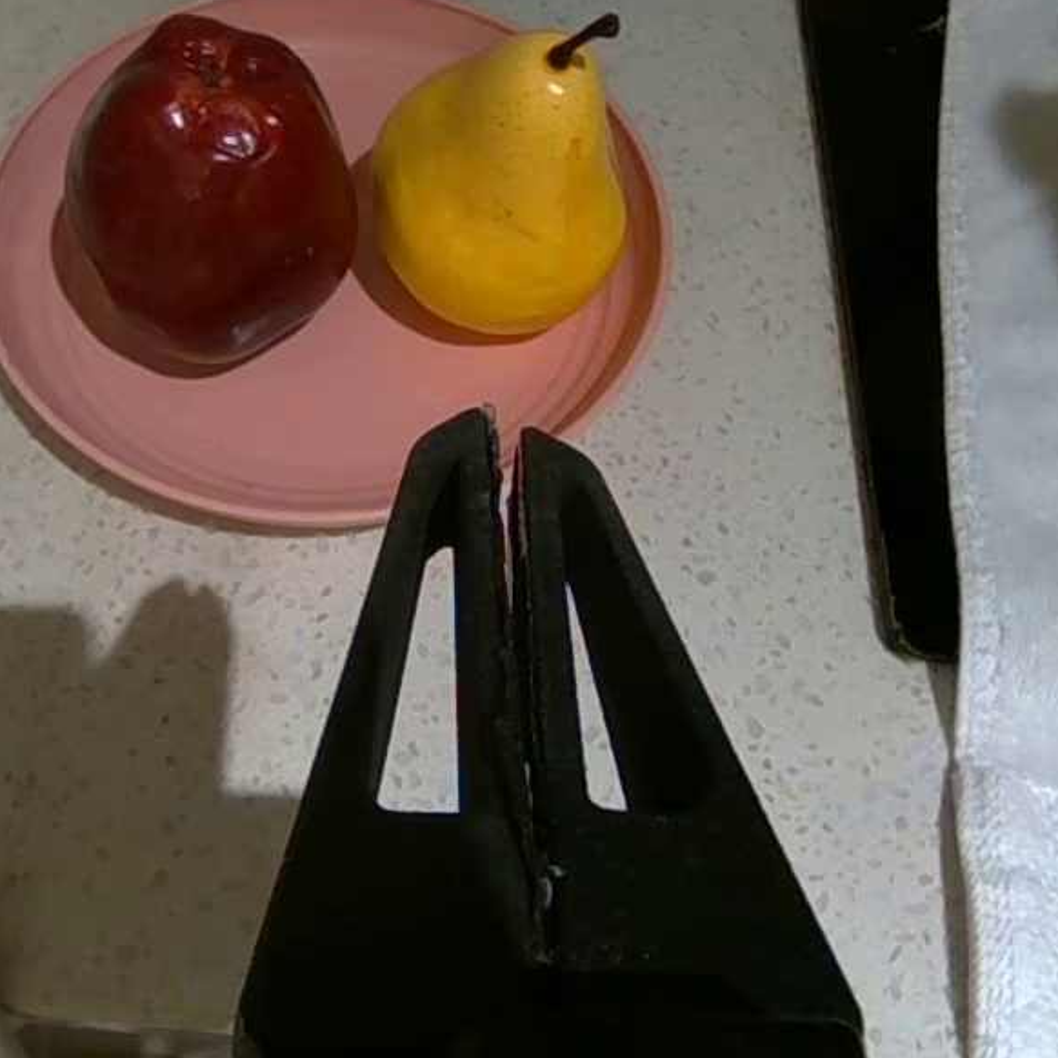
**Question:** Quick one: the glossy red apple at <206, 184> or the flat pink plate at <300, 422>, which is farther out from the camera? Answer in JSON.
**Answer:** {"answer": "flat pink plate"}

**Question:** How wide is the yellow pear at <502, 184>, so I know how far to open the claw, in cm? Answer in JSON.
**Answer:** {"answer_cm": 6.4}

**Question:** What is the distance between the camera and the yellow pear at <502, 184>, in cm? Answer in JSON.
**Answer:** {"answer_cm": 29.2}

